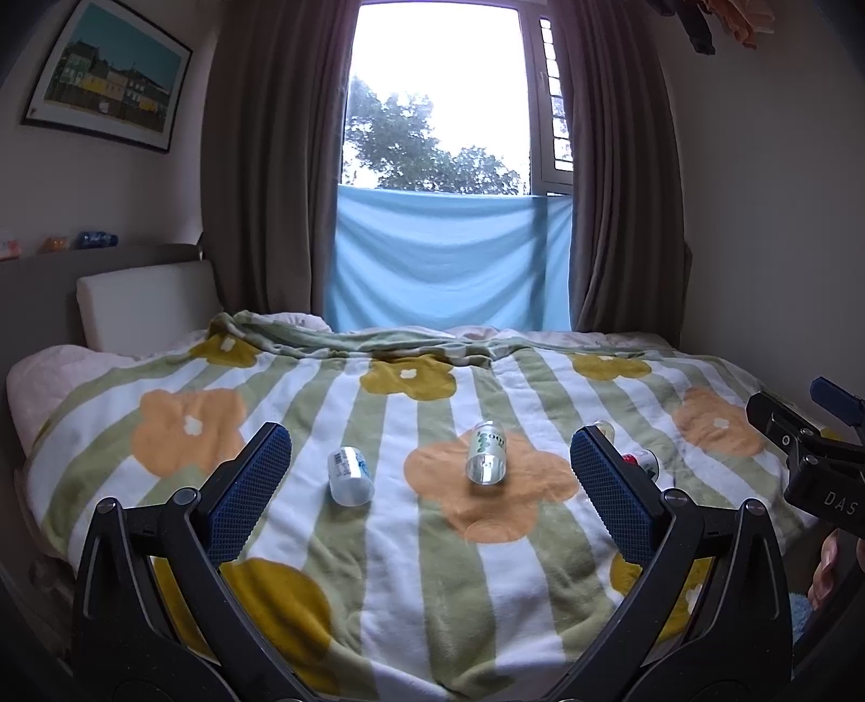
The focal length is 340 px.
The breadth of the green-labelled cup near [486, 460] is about 5.7 cm.
